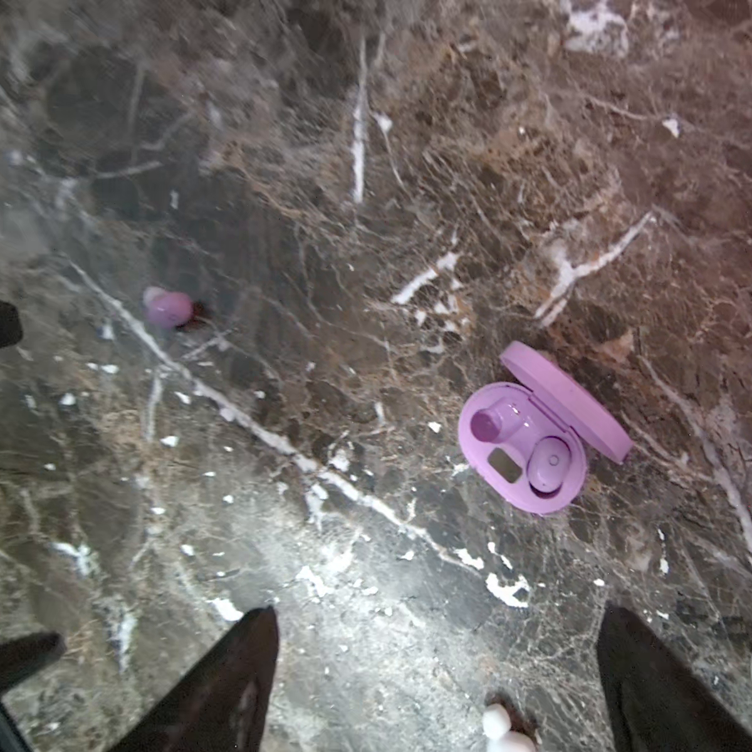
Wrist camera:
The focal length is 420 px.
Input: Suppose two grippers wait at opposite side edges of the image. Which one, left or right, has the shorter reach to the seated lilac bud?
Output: Right.
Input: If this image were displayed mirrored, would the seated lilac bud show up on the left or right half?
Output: Left.
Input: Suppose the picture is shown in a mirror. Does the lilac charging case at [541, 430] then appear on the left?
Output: Yes.
